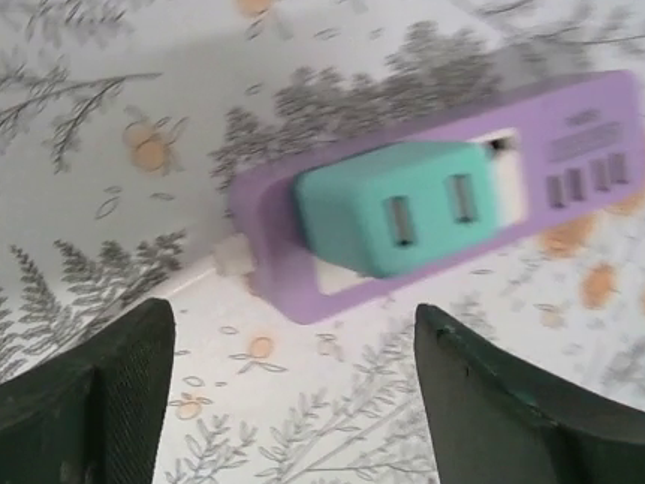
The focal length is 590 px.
Input: Is the camera more than 0.3 m away from the spot at pixel (65,218)? Return a boolean.
Output: false
Input: Give me the range from the camera to the teal plug located at (406,209). No need to be exact.
Output: 0.14 m
Input: how far away is the purple power strip located at (578,149) from the camera in this shot
No need to be exact.
Output: 0.22 m
Input: The spot at pixel (496,116) to the purple power strip located at (578,149), how far? No need to be exact.
Output: 0.04 m
Input: What's the distance from my viewpoint to the spot at pixel (289,2)? No need to be exact.
Output: 0.20 m
